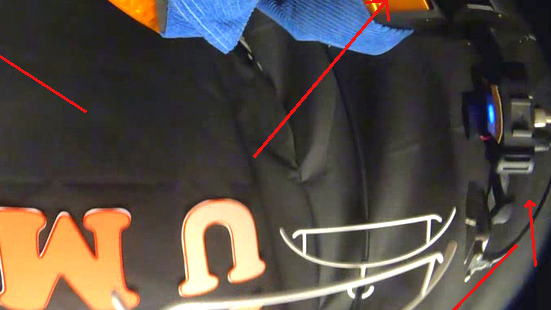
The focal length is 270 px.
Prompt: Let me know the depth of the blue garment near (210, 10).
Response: Maybe 99 mm.

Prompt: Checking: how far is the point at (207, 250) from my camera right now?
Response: I'd estimate 667 mm.

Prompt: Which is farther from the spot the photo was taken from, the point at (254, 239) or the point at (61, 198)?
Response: The point at (254, 239).

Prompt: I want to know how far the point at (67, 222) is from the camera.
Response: Roughly 418 mm from the viewpoint.

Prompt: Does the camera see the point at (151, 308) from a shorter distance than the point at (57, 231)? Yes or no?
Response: No.

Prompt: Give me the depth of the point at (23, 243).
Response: Looks like 332 mm.

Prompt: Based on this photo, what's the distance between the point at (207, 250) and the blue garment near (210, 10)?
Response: They're about 697 mm apart.

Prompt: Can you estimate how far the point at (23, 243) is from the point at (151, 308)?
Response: The distance is about 371 mm.

